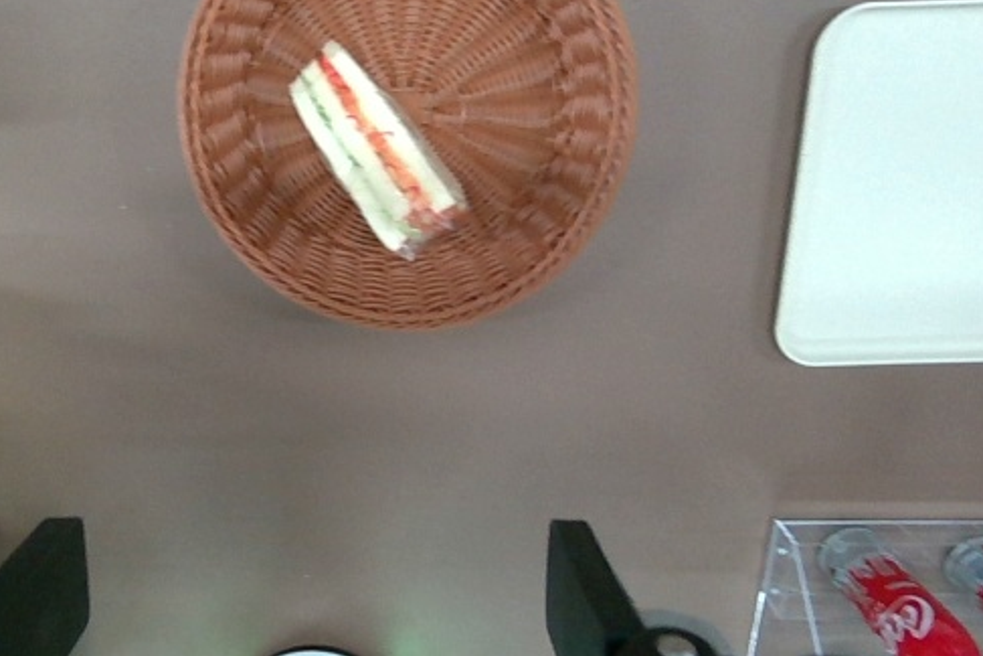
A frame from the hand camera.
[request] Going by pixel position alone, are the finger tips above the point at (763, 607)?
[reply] Yes
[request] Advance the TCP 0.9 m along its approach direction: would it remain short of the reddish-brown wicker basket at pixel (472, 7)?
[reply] No
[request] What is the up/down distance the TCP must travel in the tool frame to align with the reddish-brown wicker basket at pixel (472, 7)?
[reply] 0.171 m up
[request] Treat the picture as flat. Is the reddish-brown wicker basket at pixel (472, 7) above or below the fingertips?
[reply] Above
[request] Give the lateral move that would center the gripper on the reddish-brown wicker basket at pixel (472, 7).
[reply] 0.074 m to the right
